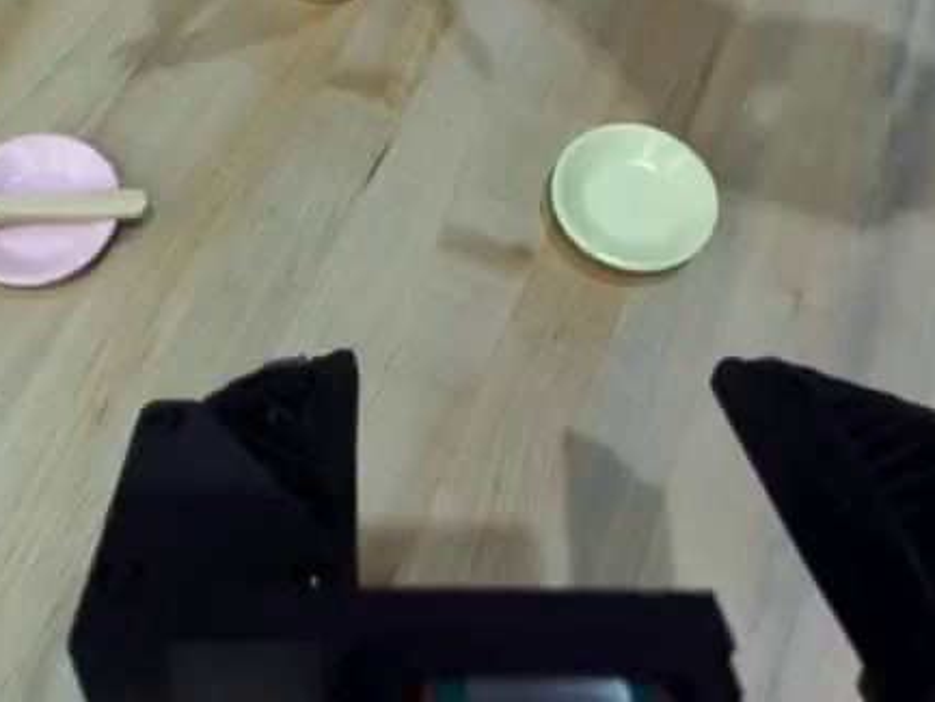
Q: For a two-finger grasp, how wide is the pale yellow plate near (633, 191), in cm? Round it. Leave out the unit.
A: 8
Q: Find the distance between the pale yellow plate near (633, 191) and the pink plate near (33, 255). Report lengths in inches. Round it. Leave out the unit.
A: 11
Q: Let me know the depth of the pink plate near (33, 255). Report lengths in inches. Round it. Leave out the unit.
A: 14
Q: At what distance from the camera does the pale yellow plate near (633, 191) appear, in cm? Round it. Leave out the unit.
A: 39
